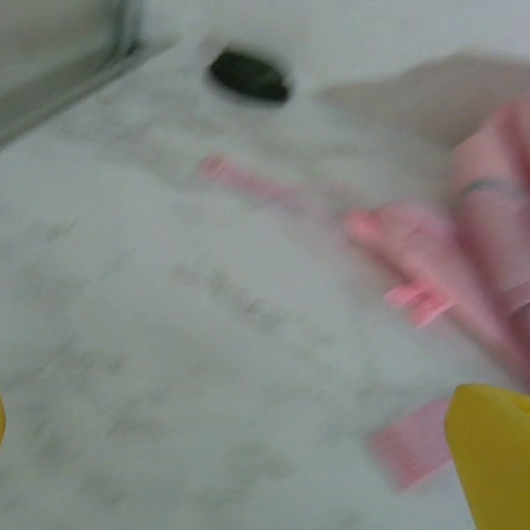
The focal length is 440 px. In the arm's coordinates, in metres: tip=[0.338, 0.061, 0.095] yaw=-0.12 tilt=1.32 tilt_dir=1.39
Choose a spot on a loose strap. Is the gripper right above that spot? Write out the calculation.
Loose strap: pixel (402, 236)
Spot straight below the gripper: (164, 525)
Error right in the picture ~ 0.130 m
Error up in the picture ~ 0.167 m
Picture right, in the arm's axes = (cos(yaw), sin(yaw)) = (cos(-0.12), sin(-0.12)) = (0.993, -0.120)
Picture up, in the arm's axes = (-sin(yaw), cos(yaw)) = (0.120, 0.993)
Move = error right * picture right + error up * picture up = 0.130 * (0.993, -0.120) + 0.167 * (0.120, 0.993) = (0.149, 0.150) m
Target = tip + move = (0.338, 0.061) + (0.149, 0.150) = (0.487, 0.211) m
Distance to move = sqrt(0.149**2 + 0.150**2) = 0.211 m
Lined up (within 0.02 m)? 0.211 >= 0.02, so no
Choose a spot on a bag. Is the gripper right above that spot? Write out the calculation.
Bag: pixel (526, 259)
Spot straight below the gripper: (164, 525)
Error right in the picture ~ 0.200 m
Error up in the picture ~ 0.150 m
Picture right, in the arm's axes = (cos(yaw), sin(yaw)) = (cos(-0.12), sin(-0.12)) = (0.993, -0.120)
Picture up, in the arm's axes = (-sin(yaw), cos(yaw)) = (0.120, 0.993)
Move = error right * picture right + error up * picture up = 0.200 * (0.993, -0.120) + 0.150 * (0.120, 0.993) = (0.217, 0.125) m
Target = tip + move = (0.338, 0.061) + (0.217, 0.125) = (0.555, 0.186) m
Distance to move = sqrt(0.217**2 + 0.125**2) = 0.250 m
Lined up (within 0.02 m)? 0.250 >= 0.02, so no
